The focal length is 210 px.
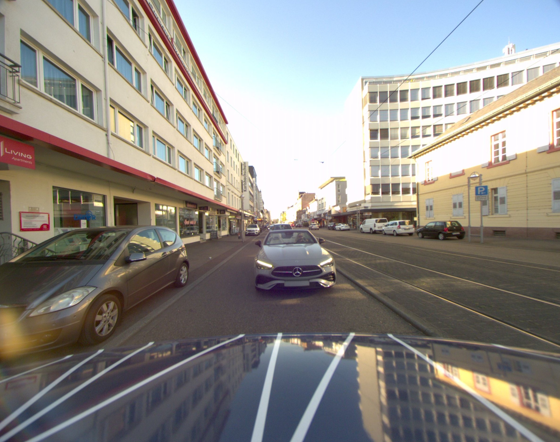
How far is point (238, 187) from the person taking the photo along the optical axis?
3984cm

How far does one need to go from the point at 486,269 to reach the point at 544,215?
39.3ft

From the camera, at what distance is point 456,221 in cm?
1951

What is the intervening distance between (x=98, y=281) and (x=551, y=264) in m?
12.9

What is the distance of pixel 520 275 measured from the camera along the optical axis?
5.80m

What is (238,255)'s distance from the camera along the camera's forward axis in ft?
39.4

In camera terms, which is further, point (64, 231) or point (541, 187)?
point (541, 187)

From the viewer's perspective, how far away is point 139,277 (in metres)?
3.64

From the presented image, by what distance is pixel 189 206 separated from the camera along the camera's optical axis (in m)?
16.1

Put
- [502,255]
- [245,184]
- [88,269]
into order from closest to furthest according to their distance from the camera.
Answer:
1. [88,269]
2. [502,255]
3. [245,184]

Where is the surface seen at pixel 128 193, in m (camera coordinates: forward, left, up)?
(9.62, 6.77, 1.22)

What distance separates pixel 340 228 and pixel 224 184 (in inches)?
940

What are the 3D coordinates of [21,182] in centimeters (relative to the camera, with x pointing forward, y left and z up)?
(554, 665, 98)

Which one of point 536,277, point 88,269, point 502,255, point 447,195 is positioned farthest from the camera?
point 447,195

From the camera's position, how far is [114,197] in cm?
878

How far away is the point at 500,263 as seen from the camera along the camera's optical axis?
7427 mm

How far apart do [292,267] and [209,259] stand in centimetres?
733

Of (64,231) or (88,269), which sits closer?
(88,269)

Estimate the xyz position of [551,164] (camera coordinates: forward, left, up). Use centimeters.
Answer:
(1279, -1617, 333)

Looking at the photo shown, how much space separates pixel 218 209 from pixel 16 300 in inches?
844

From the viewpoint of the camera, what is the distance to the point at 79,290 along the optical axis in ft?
9.00

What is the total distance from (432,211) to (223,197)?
23.9 metres

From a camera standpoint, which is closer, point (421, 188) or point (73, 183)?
point (73, 183)
